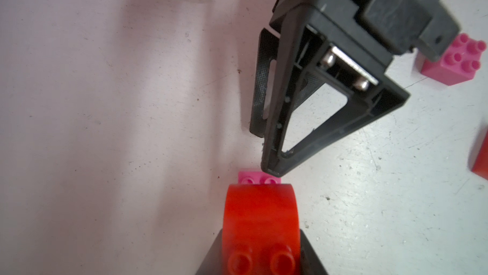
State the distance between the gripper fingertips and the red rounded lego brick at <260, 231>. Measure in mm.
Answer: It measures 30 millimetres.
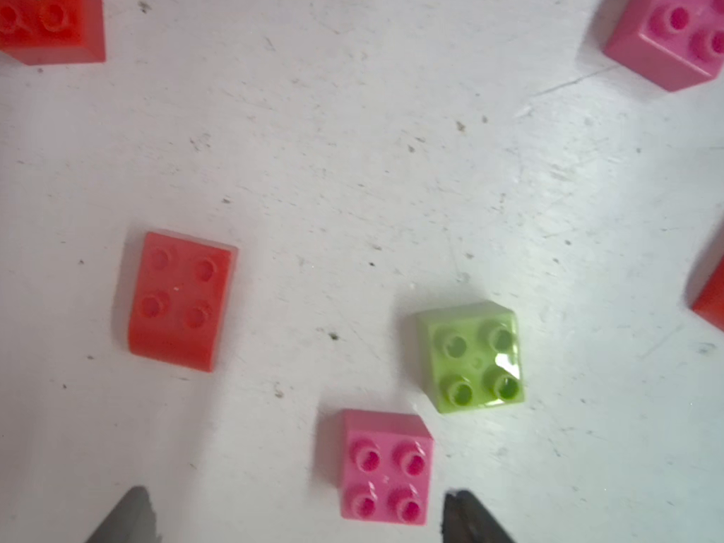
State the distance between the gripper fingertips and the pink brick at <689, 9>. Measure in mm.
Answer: It measures 191 millimetres.
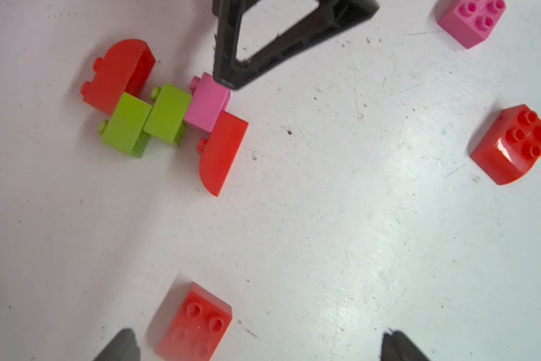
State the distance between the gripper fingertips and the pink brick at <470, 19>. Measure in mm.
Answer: It measures 267 millimetres.
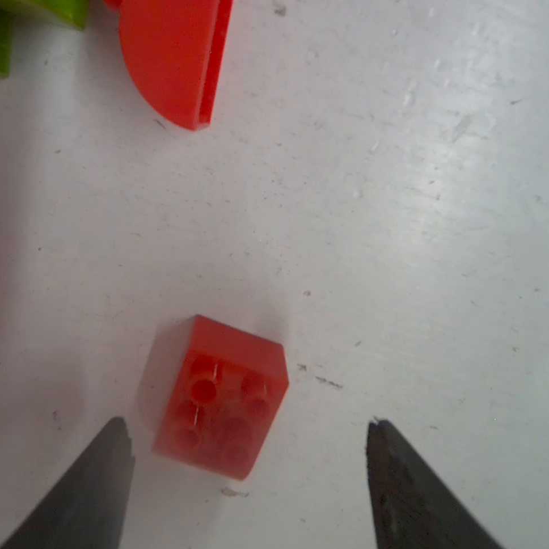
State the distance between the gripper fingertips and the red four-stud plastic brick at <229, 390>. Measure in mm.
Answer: It measures 18 millimetres.
